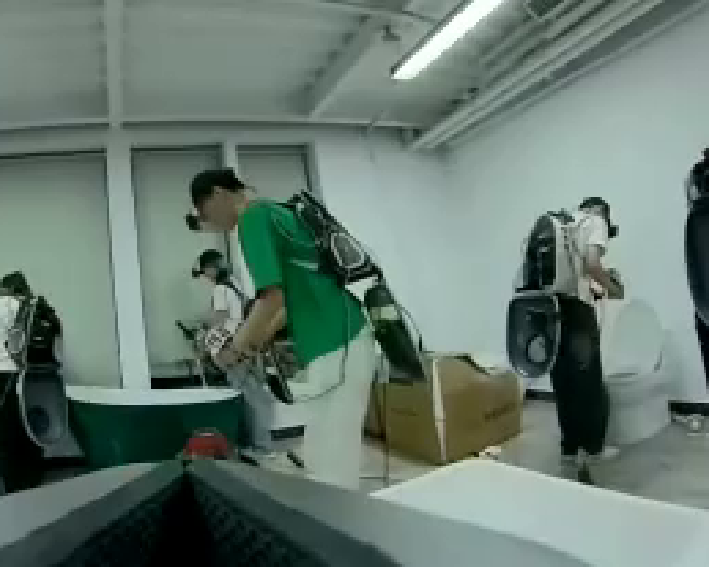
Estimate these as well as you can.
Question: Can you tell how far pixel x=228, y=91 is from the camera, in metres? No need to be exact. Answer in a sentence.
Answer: The estimated depth of pixel x=228, y=91 from the camera is 3.23 m.

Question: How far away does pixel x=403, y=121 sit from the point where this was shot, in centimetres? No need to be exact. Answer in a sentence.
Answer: The z-distance from the camera to pixel x=403, y=121 is 421 cm.

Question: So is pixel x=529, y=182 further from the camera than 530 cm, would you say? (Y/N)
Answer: N.

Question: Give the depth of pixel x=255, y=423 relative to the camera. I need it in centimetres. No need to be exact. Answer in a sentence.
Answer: Pixel x=255, y=423 has a depth from the camera of 297 cm.

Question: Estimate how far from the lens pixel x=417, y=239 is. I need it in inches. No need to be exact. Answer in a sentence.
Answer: Looking through the camera, pixel x=417, y=239 is about 172 in away.

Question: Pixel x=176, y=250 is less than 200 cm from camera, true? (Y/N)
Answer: N.

